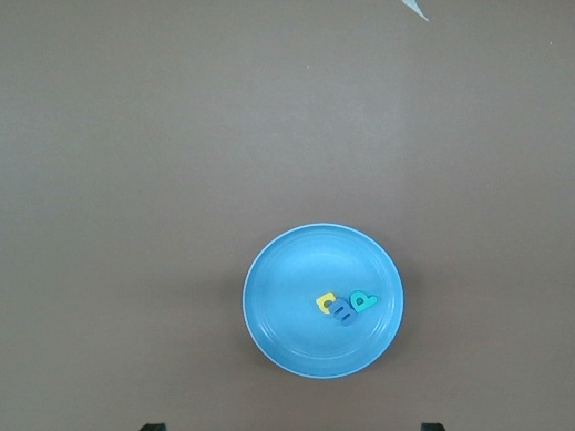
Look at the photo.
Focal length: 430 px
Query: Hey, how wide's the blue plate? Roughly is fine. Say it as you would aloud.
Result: eight inches
